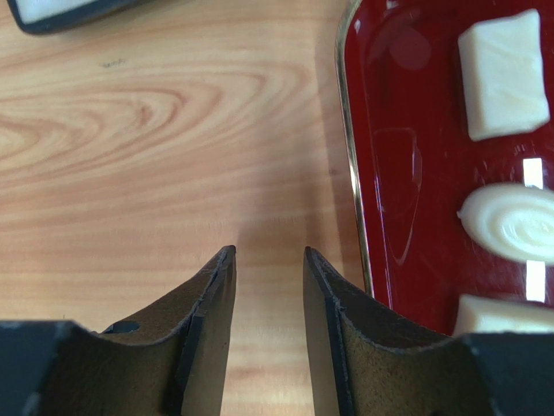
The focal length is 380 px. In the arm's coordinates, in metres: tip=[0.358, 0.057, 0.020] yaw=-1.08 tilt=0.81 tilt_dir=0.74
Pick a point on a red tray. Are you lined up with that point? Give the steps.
Red tray: at (420, 165)
Spot straight below the gripper: (275, 254)
Offset right in the picture ≈ 0.056 m
Offset up in the picture ≈ 0.037 m
Picture right, in the arm's axes = (cos(yaw), sin(yaw)) = (cos(-1.08), sin(-1.08)) = (0.471, -0.882)
Picture up, in the arm's axes = (-sin(yaw), cos(yaw)) = (0.882, 0.471)
Move = offset right × picture right + offset up × picture up = 0.056 × (0.471, -0.882) + 0.037 × (0.882, 0.471) = (0.059, -0.032) m
New position = tip + move = (0.358, 0.057) + (0.059, -0.032) = (0.417, 0.025) m
Distance to move = √(0.059² + (-0.032)²) = 0.067 m
Lined up (within 0.02 m)? 0.067 ≥ 0.02, so no
